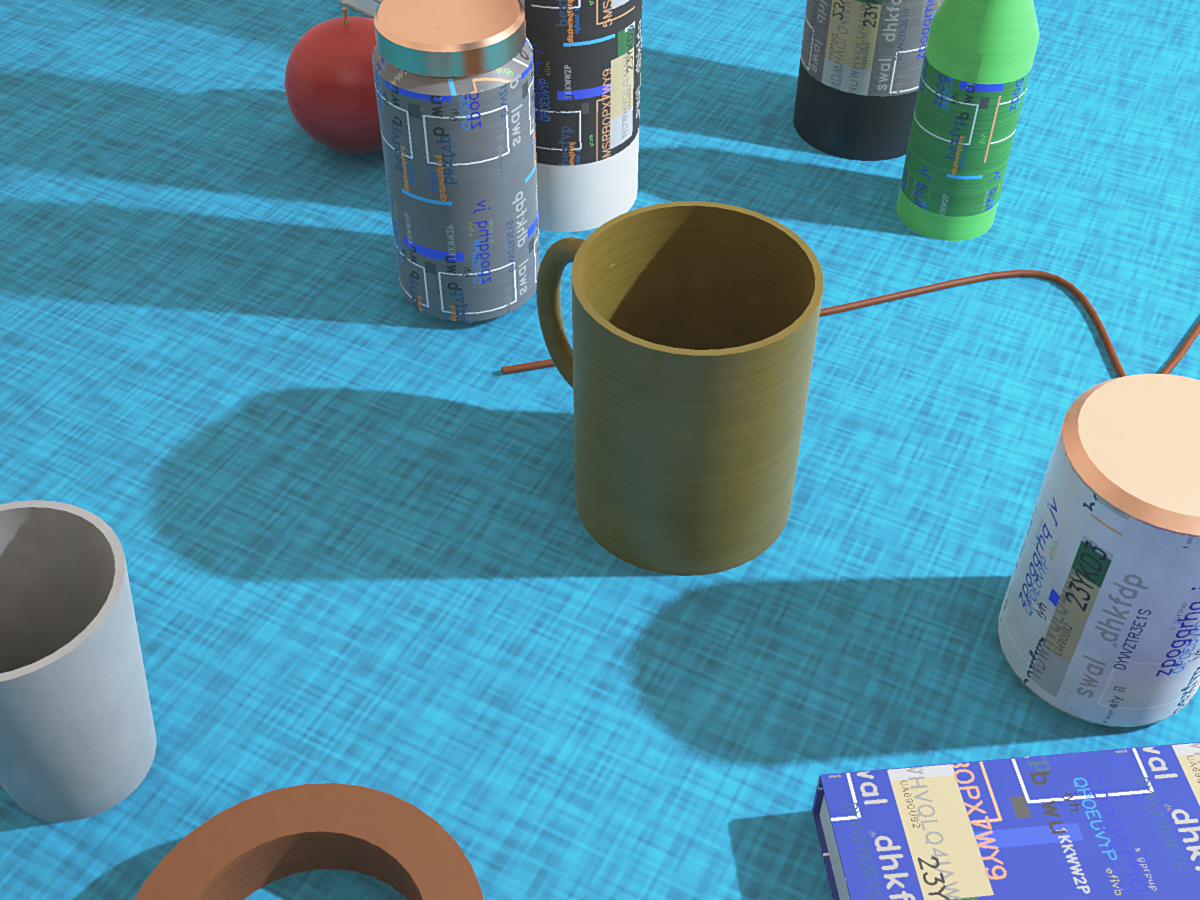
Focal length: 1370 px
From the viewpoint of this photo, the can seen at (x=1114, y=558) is 43.8 cm away.
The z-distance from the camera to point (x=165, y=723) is 49.4 cm.
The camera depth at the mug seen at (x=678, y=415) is 48.4 cm.
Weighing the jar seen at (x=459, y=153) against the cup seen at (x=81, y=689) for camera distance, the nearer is the cup.
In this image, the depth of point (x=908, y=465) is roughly 58.8 cm.
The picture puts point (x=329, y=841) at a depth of 44.1 cm.
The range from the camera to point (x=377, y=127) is 72.5 cm.
